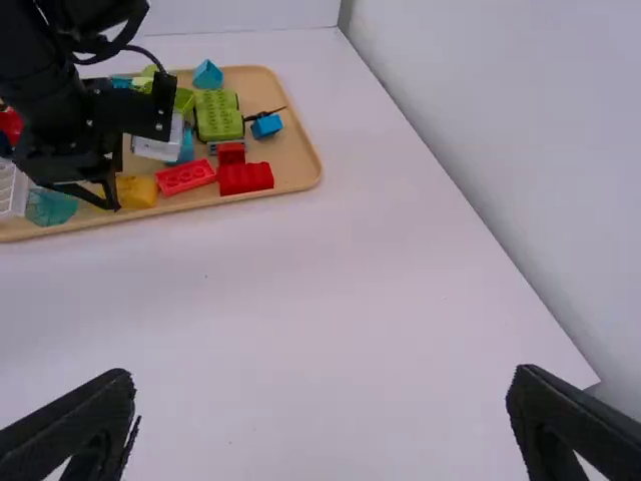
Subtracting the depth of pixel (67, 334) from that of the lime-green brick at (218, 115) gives 164 millimetres.
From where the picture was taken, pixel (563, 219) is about 430 millimetres away.
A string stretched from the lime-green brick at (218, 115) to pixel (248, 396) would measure 353 millimetres.
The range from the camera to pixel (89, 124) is 330 millimetres.
